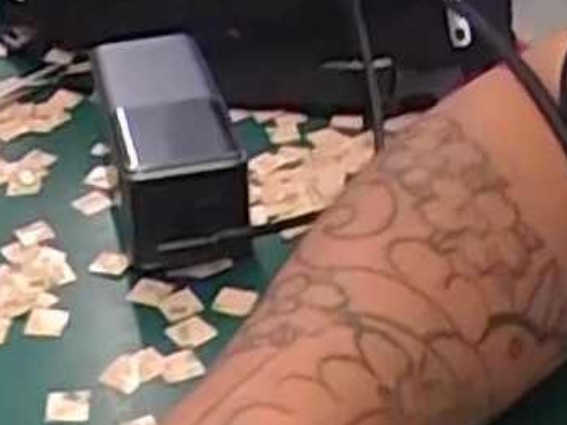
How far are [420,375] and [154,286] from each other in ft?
0.535

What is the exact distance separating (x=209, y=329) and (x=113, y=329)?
0.125ft

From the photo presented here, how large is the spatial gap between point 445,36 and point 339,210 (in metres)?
0.297

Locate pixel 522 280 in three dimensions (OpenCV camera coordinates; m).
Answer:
(0.074, 0.021, 0.363)

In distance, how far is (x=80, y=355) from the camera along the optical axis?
1.417 feet

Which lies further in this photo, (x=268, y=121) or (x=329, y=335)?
(x=268, y=121)

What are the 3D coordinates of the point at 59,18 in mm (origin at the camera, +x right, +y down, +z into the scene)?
(-127, -110, 630)

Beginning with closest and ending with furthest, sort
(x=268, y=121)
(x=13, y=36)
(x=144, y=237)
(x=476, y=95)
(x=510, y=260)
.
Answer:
(x=510, y=260), (x=476, y=95), (x=144, y=237), (x=268, y=121), (x=13, y=36)

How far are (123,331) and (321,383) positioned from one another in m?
0.153

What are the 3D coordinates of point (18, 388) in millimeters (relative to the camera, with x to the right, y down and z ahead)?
(-99, 66, 419)

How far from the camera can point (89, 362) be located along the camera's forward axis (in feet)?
1.412

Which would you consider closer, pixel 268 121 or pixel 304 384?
pixel 304 384

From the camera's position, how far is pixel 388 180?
0.378 meters

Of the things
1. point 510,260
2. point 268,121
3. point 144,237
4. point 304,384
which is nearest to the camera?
point 304,384

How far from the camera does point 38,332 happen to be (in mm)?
445

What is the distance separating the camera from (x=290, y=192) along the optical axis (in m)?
0.521

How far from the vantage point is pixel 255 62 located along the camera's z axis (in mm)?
599

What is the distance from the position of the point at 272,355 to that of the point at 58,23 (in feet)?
1.209

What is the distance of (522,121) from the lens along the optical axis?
39.9cm

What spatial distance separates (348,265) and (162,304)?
13.1cm

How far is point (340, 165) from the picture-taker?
53.9 cm

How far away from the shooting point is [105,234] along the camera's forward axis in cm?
49.4
